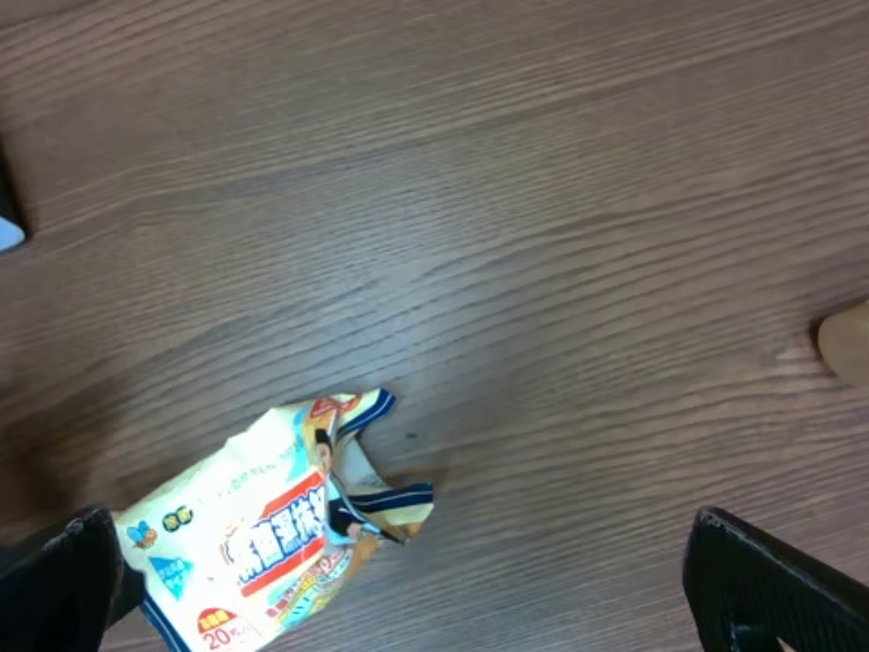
Input: How far ahead along the tool axis is the packet from the TCP? Give it in centimetres. Roughly is fine. Say it as you would aloud.
Output: Twenty centimetres
Input: How far left or right of the fingertips is the packet? Give it in centimetres. Roughly is fine. Say it as you would aloud.
Output: Left by nine centimetres
